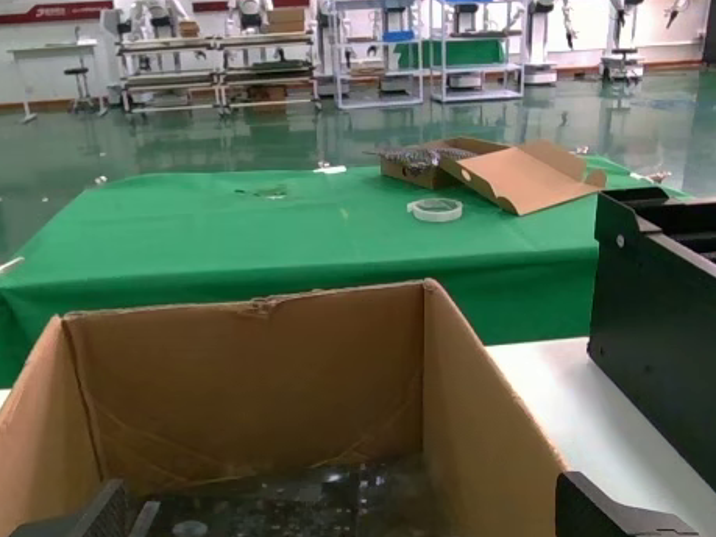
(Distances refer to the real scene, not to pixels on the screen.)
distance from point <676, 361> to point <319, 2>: 241.9 inches.
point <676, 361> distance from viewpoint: 18.9 inches.
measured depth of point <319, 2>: 234.3 inches.
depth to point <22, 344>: 34.4 inches.
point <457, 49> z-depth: 235.2 inches.
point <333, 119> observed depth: 224.5 inches.
